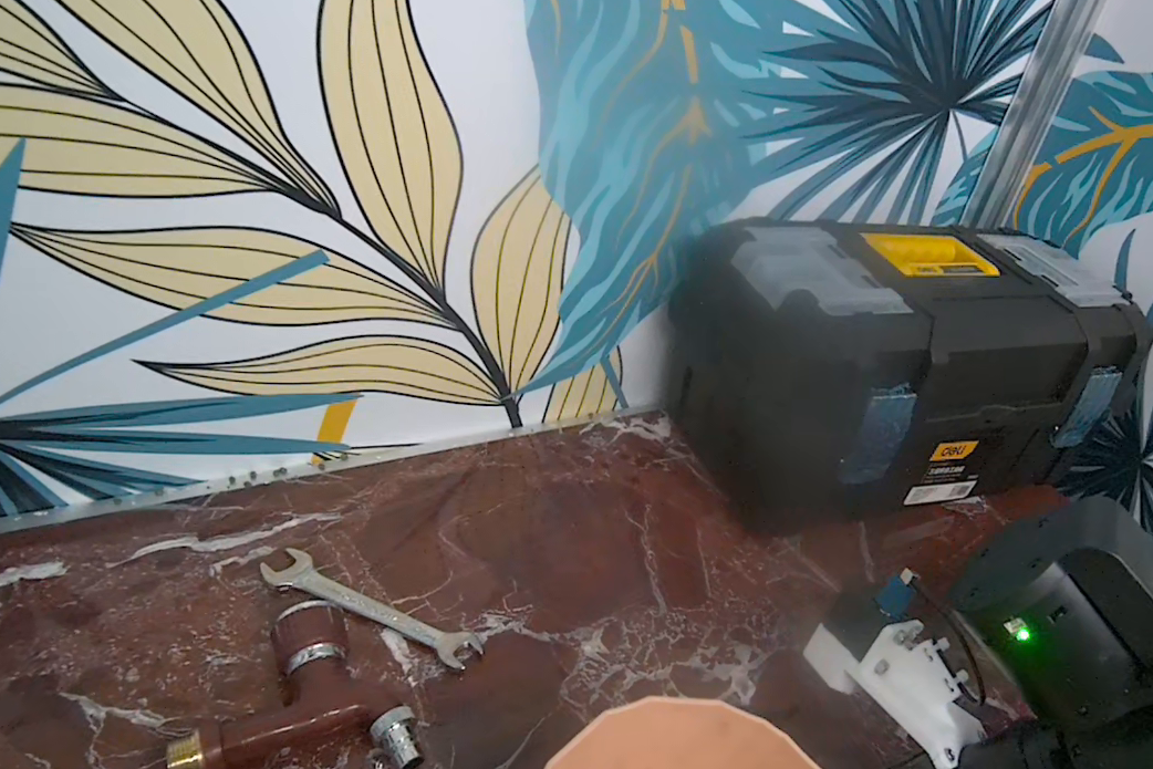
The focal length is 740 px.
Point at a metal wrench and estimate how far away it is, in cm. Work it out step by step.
Position in the image: (298, 579)
Opposite edges: (287, 568), (465, 650)
Span in the image = √((465 - 287)² + (650 - 568)²) = 196 px
Actual span ≈ 12.5 cm
Depth = focal length × actual span / span in the image = 740 × 12.5 / 196 = 47.2 cm
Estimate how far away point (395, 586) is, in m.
0.487
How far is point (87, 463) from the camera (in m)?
0.489
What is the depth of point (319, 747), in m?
0.399
